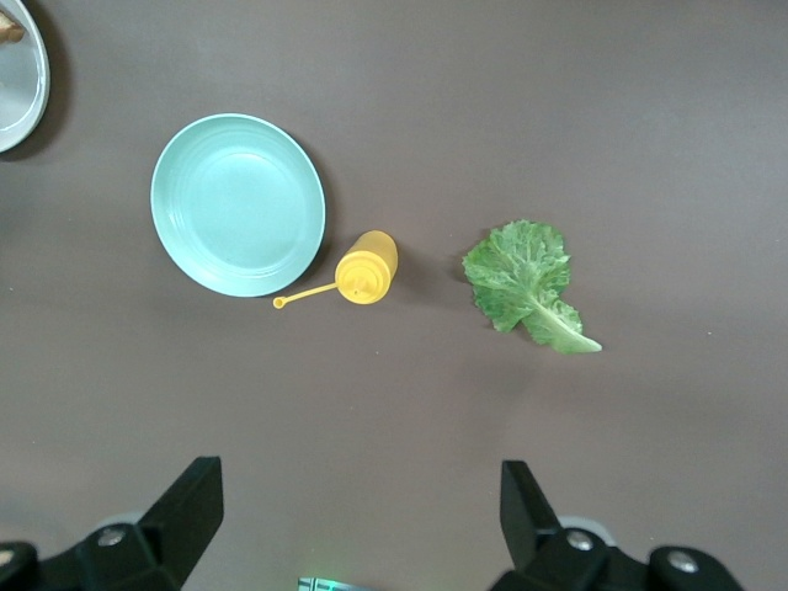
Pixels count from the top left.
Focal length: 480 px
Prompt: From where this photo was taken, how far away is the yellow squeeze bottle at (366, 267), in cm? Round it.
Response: 40 centimeters

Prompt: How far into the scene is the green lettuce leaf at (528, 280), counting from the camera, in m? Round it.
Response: 0.52 meters

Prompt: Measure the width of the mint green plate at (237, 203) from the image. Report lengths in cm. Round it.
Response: 20 centimeters

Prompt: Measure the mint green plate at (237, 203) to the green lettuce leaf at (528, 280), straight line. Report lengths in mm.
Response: 337 millimeters

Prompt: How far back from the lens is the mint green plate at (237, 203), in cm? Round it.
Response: 54 centimeters

